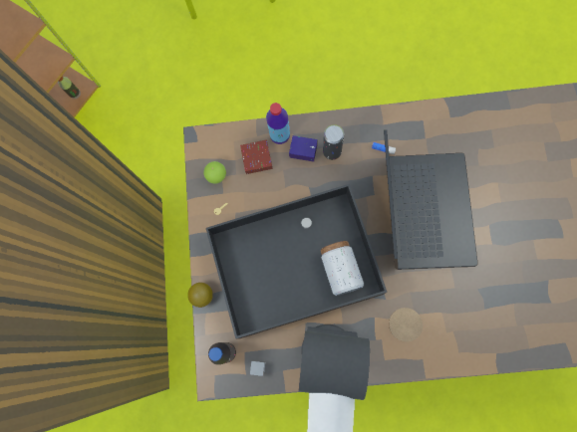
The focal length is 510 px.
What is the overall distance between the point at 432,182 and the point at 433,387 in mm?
965

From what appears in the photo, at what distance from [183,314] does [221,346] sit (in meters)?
0.92

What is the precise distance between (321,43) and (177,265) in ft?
3.94

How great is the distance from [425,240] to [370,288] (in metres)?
0.20

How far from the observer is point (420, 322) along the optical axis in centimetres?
134.5

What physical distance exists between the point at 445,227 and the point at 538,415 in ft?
3.47

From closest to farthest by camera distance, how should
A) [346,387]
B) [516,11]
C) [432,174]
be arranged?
[346,387], [432,174], [516,11]

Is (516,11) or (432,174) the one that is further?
(516,11)

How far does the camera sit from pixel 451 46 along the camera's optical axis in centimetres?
233.3

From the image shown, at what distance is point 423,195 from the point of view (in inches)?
55.68

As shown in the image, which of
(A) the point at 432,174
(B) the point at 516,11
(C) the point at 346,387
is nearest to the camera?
(C) the point at 346,387

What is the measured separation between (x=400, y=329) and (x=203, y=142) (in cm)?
75.9

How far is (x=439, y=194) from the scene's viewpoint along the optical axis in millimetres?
1414

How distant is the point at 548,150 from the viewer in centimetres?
144.1

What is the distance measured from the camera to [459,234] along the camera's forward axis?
138.6 centimetres

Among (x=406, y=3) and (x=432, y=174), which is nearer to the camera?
(x=432, y=174)

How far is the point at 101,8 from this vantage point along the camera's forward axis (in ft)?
8.10

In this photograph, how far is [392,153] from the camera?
57.09 inches

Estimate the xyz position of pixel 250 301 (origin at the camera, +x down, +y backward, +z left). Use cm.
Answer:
(23.0, -137.9, 10.2)

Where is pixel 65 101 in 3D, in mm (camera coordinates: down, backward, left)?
(-530, -2345, 1029)

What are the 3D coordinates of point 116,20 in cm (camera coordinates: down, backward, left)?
(-94.1, -245.0, 82.8)

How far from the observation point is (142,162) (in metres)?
2.27
